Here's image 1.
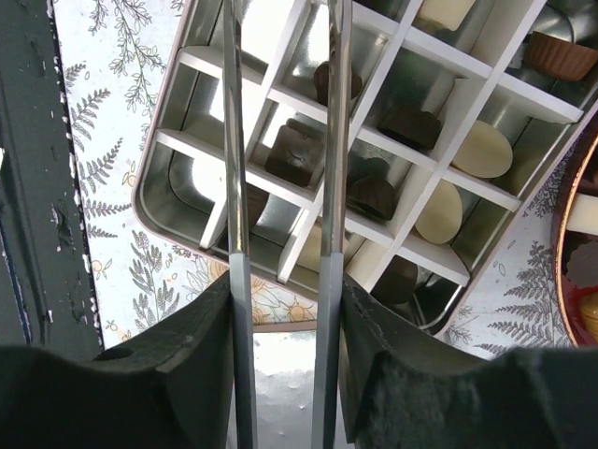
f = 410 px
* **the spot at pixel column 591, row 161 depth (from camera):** 22.0 cm
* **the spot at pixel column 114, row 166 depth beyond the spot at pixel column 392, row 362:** 19.4 cm
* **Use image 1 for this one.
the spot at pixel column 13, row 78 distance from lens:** 24.4 cm
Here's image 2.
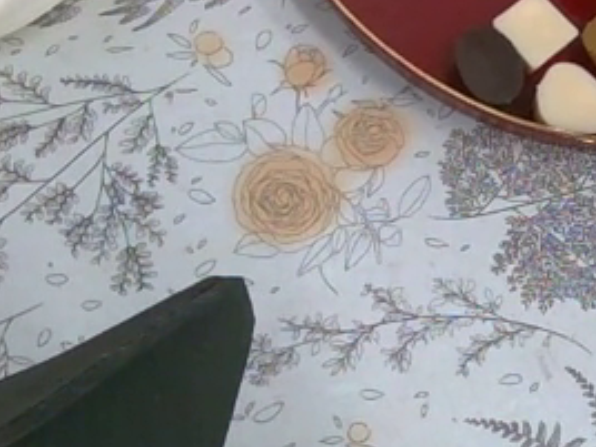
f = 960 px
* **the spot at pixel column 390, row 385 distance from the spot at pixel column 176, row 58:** 15.2 cm
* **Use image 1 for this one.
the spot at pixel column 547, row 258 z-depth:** 25.8 cm
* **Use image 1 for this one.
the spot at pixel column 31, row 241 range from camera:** 28.1 cm
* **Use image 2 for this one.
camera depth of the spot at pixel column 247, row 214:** 37.2 cm
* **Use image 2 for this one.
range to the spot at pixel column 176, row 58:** 39.3 cm
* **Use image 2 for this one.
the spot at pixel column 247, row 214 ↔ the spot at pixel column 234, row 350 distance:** 22.3 cm
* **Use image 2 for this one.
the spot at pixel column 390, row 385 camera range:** 35.0 cm
